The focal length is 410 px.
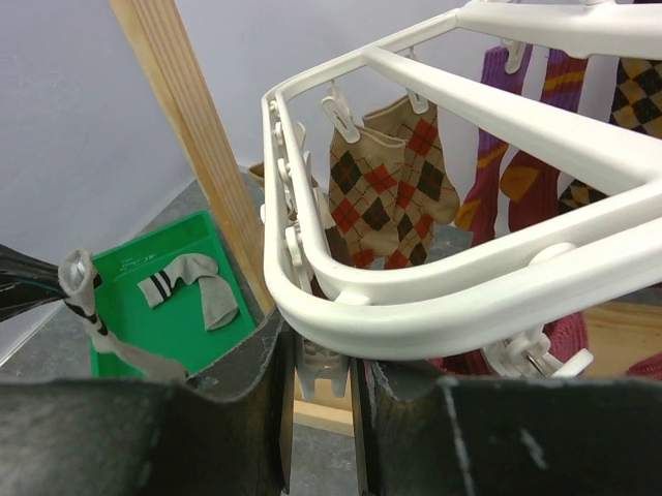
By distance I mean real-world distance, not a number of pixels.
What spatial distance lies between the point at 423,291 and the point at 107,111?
3.002 ft

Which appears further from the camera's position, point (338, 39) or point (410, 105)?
point (338, 39)

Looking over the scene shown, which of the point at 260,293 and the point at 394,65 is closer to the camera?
the point at 394,65

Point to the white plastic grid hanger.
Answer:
(445, 274)

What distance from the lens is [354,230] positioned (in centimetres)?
41.8

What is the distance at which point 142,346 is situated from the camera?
2.229ft

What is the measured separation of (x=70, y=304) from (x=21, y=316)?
643 mm

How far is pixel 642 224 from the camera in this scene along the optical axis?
8.6 centimetres

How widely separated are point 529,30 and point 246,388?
0.273 m

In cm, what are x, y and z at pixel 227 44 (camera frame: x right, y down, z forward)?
(-19.3, -38.6, 75.9)

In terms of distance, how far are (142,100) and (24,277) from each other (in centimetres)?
72.7

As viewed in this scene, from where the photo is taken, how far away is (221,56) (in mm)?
786

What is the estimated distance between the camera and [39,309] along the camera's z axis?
77.9 cm

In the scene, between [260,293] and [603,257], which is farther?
[260,293]

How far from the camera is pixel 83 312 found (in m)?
0.285

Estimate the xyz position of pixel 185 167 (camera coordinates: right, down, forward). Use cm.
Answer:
(-36.8, -20.9, 103.7)

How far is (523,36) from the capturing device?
0.835 ft

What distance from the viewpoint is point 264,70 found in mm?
757
